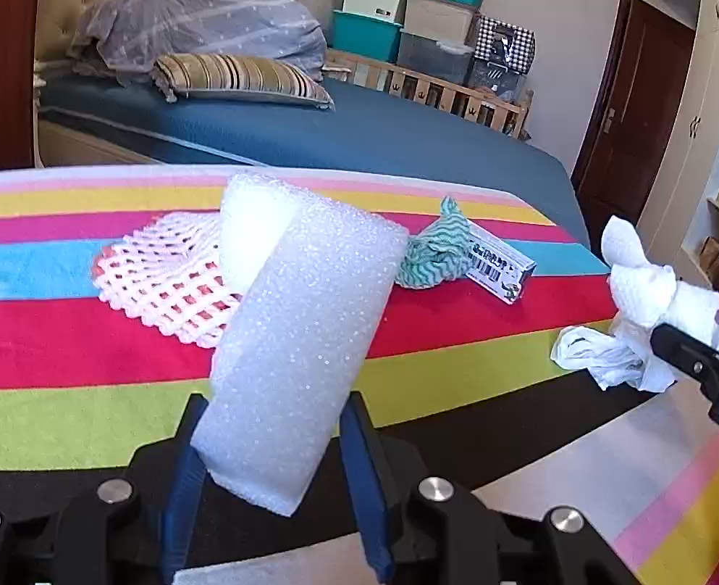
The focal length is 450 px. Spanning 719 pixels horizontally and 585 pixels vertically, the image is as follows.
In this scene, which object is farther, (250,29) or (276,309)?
(250,29)

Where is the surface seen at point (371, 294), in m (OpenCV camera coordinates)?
(0.003, 0.001, 0.126)

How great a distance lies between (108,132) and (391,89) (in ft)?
8.331

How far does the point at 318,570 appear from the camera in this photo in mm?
137

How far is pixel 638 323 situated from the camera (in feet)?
0.703

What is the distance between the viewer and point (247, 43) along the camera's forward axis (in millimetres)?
1647

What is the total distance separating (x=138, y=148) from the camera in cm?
122.3

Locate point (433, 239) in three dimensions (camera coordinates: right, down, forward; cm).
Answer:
(5.3, -3.7, 31.3)

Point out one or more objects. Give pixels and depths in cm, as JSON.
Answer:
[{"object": "white foam strip", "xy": [300, 343], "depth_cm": 10.9}]

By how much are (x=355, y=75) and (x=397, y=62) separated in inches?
14.26

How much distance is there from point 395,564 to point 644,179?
4270 mm

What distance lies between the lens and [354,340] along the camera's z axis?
0.115 m

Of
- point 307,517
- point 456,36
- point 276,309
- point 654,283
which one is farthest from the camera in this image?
point 456,36

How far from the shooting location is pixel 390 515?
7.4 cm

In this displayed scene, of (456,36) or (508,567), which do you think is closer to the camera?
(508,567)

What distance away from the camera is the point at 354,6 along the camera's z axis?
3102mm

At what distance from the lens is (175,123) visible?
1.141 metres

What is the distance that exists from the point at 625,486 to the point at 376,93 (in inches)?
87.69
